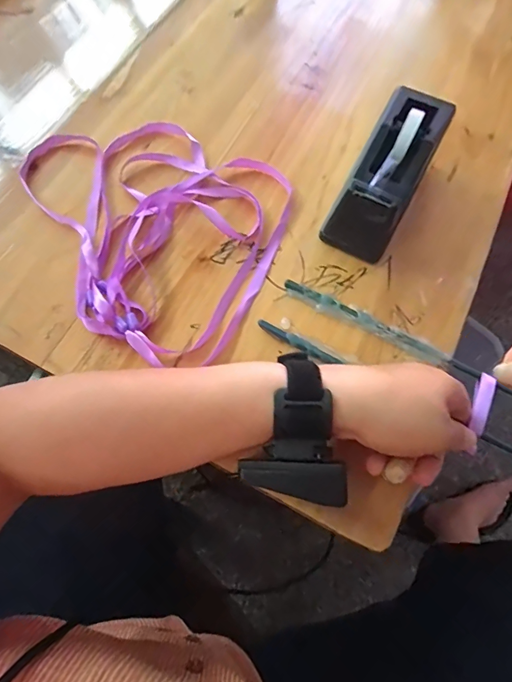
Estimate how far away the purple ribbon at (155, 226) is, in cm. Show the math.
Edge pixels: (23, 187), (292, 188)
Real span ~ 25.3 cm
Span in the image = sqrt((292 - 23)**2 + (188 - 187)**2) = 269 px
Focal length ~ 400 px
Depth = focal length * real span / span in the image = 400 * 25.3 / 269 = 37.6 cm
